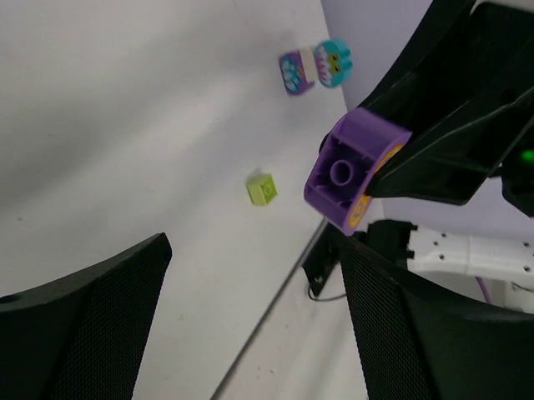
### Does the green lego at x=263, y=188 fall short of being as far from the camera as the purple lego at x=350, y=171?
no

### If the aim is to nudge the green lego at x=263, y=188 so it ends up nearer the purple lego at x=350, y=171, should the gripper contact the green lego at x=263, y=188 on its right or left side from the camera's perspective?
left

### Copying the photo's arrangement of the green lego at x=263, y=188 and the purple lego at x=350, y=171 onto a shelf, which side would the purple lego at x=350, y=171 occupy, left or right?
right

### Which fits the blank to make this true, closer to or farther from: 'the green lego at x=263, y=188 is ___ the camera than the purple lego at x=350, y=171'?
farther from

